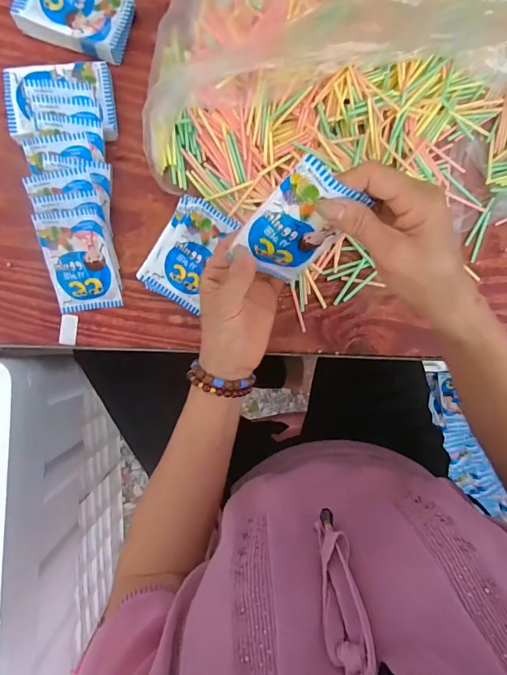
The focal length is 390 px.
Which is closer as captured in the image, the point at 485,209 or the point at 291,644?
the point at 291,644

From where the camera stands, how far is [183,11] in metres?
0.362

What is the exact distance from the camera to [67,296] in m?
0.420

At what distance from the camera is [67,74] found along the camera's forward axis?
0.395m

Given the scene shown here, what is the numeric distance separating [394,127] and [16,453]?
1.786ft

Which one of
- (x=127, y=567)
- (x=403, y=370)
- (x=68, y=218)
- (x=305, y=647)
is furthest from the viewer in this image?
(x=403, y=370)

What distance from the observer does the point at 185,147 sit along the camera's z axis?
1.399 feet

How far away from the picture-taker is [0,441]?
0.406 meters

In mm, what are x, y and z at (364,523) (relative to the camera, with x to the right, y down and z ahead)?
(76, 128, 269)

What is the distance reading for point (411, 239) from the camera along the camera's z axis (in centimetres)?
25.1

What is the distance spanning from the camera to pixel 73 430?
0.583 metres

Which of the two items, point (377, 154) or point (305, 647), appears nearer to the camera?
point (305, 647)

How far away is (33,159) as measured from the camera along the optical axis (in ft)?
1.277

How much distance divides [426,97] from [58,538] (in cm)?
72.0

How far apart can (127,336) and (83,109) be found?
0.756 feet

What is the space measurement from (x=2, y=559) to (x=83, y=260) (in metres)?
0.323

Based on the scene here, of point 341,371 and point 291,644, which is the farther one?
point 341,371

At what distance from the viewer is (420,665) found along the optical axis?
183 millimetres

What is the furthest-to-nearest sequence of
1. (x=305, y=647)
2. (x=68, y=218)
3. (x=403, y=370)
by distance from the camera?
(x=403, y=370) → (x=68, y=218) → (x=305, y=647)

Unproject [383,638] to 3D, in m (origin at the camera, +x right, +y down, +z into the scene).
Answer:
(0.066, 0.152, 0.197)

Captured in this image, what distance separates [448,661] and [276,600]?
87 millimetres

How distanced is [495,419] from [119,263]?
38.8 cm

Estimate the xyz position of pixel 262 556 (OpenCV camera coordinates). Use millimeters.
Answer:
(6, 140, 250)
